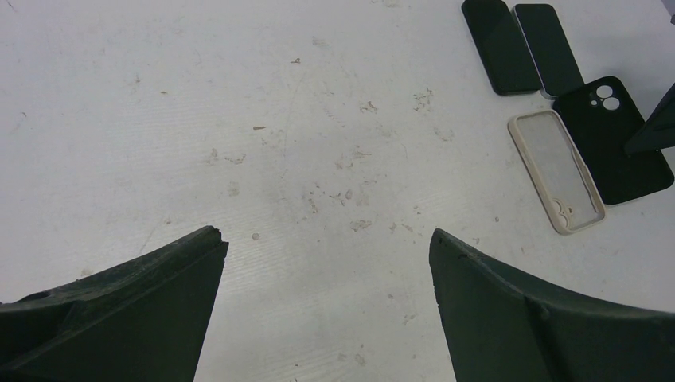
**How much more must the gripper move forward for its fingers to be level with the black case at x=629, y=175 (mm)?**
Around 202 millimetres to go.

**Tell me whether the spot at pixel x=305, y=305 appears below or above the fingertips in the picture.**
In the picture, the spot at pixel x=305, y=305 is below the fingertips.

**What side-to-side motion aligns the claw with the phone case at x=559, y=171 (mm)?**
Something like 276 millimetres right.

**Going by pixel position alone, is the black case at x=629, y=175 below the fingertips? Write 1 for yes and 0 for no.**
0.

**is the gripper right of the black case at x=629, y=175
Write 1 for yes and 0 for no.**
0

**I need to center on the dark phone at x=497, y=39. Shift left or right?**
The answer is right.

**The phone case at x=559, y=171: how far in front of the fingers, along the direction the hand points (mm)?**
208 millimetres from the fingertips.

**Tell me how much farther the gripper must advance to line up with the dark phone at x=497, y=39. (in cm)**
I'd say 36.3 centimetres.

